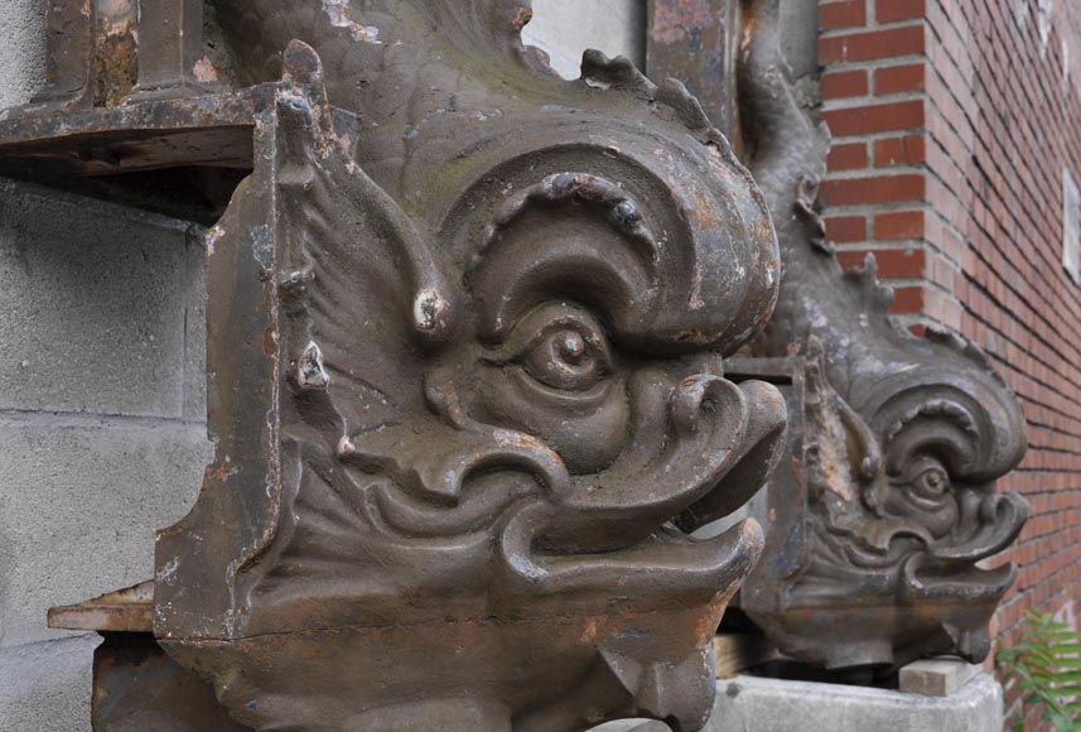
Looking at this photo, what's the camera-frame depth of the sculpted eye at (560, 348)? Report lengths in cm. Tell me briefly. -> Close to 159 cm.
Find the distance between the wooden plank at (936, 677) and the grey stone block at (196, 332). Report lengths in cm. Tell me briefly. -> 128 cm or so.
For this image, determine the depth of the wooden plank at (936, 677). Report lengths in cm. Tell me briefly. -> About 268 cm.
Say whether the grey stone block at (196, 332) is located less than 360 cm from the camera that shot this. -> Yep.
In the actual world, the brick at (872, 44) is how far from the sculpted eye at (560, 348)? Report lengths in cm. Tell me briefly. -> It's about 222 cm.
